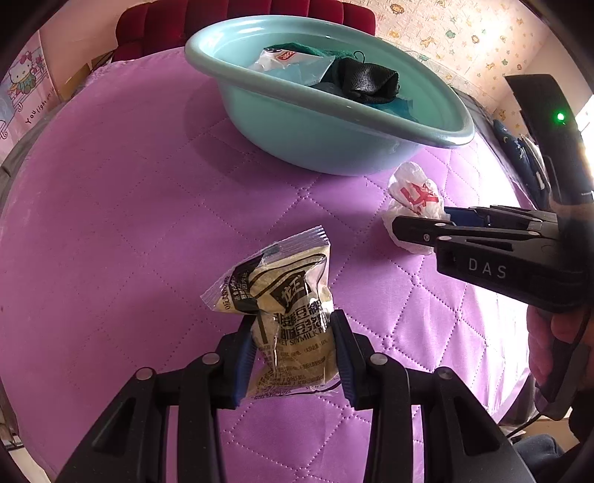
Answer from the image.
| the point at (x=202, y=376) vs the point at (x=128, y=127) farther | The point at (x=128, y=127). |
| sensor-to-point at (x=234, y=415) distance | 117 millimeters. |
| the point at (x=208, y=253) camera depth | 150 millimeters. |
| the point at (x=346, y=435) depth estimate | 123 millimeters. |
